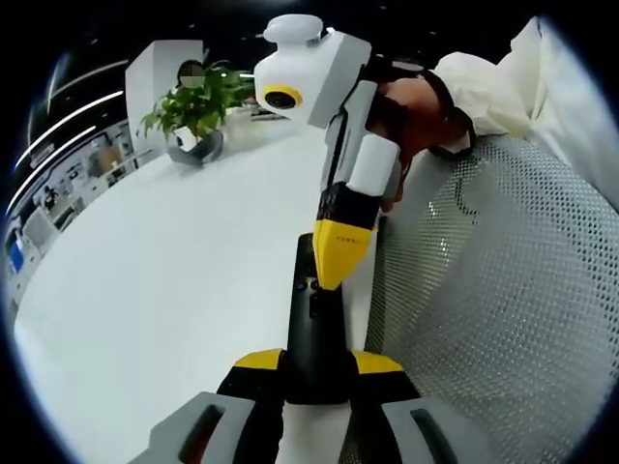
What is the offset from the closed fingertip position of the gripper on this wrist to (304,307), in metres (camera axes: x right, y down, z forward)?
(-0.008, -0.010, 0.011)

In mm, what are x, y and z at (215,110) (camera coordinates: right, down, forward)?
(-298, -391, 425)

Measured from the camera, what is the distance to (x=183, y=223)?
9.69 inches

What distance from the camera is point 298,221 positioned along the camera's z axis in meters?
0.239

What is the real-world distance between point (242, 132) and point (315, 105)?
0.516 meters

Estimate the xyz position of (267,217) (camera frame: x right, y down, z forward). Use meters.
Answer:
(-0.066, -0.038, 0.248)

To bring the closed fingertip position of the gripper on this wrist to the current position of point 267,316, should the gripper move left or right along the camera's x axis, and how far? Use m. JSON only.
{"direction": "left", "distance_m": 0.038}

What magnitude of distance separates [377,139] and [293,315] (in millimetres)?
120

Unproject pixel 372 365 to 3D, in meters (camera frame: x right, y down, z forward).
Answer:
(0.025, 0.055, 0.082)

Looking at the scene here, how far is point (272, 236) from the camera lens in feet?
0.720

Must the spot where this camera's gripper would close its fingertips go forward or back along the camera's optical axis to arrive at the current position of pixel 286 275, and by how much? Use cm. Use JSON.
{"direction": "forward", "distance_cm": 5.3}

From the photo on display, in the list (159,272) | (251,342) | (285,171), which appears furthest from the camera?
(285,171)

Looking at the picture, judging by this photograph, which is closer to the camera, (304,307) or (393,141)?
(393,141)

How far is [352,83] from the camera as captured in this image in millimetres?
90

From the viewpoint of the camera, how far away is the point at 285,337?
132mm

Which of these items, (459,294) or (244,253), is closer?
(459,294)

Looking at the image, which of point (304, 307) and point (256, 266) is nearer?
point (304, 307)

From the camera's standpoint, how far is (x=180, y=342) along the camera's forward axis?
0.397 feet

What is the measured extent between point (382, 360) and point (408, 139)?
0.465ft

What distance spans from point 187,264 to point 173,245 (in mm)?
53

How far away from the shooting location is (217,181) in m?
0.355

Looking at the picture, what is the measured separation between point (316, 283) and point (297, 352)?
0.055 m

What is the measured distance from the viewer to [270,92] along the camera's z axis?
0.105 meters

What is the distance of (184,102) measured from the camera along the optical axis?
0.377m

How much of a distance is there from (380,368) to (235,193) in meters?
0.315

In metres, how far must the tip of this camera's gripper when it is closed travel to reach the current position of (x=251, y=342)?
0.049

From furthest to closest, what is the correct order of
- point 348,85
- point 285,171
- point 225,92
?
1. point 225,92
2. point 285,171
3. point 348,85
